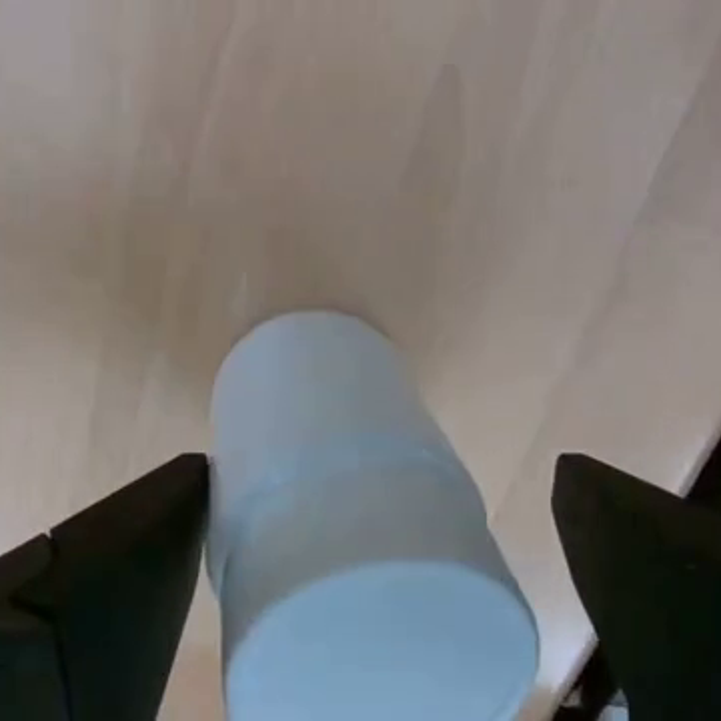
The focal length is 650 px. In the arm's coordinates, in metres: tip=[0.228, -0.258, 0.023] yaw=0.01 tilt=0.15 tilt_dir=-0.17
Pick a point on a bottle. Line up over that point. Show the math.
Bottle: at (345, 503)
Spot straight below the gripper: (359, 479)
Error right in the picture ≈ -0.009 m
Error up in the picture ≈ 0.013 m, ignoring height (the point only appears below the landing spot because of the viewpoint)
Picture right, in the arm's axes = (cos(yaw), sin(yaw)) = (cos(0.01), sin(0.01)) = (1.000, 0.010)
Picture up, in the arm's axes = (-sin(yaw), cos(yaw)) = (-0.010, 1.000)
Move = error right * picture right + error up * picture up = -0.009 * (1.000, 0.010) + 0.013 * (-0.010, 1.000) = (-0.009, 0.013) m
Goal = tip + move = (0.228, -0.258) + (-0.009, 0.013) = (0.219, -0.245) m
Length of the move = sqrt((-0.009)^2 + 0.013^2) = 0.016 m
Lined up already (within 0.02 m)? 0.016 < 0.02, so yes
